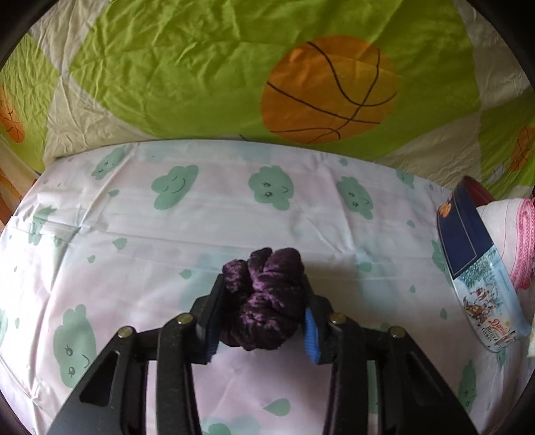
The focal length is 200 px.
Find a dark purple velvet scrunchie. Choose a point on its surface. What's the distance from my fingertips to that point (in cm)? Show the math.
Where the fingertips would meet: at (261, 282), depth ≈ 13.1 cm
Dark purple velvet scrunchie: at (266, 301), depth ≈ 9.1 cm
Ahead = object depth - fingertip depth = 9.1 - 13.1 = -4.0 cm
Right of the fingertips ≈ 0.2 cm
Down from the fingertips ≈ -0.1 cm
Total distance = √(ahead² + right² + down²) = √((-4.0)² + 0.2² + (-0.1)²) = 4.0 cm
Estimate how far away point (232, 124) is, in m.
0.206
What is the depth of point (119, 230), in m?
0.143
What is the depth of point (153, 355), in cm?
6.4
